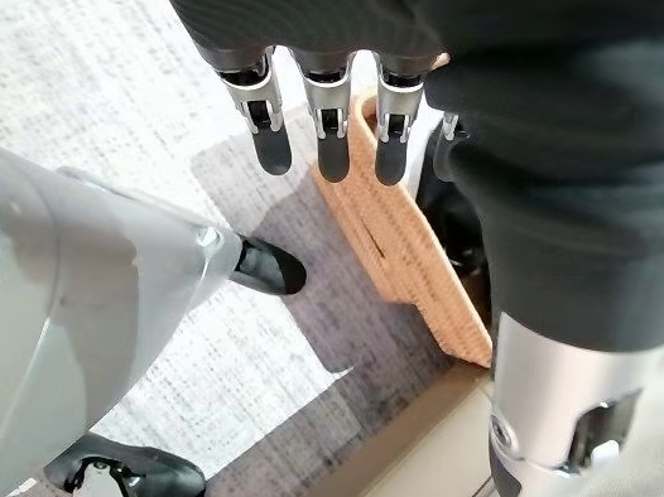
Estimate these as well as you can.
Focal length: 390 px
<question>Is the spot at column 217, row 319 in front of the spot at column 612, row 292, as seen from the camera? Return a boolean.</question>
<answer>False</answer>
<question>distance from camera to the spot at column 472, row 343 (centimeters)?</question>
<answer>49.1</answer>
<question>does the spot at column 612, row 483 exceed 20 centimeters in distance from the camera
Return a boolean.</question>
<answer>True</answer>
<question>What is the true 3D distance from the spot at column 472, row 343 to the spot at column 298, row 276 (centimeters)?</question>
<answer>27.6</answer>
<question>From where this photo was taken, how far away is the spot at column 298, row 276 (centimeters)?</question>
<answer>62.2</answer>
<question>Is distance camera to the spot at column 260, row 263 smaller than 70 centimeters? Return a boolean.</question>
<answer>True</answer>
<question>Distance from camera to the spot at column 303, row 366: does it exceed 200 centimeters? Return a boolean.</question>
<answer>False</answer>
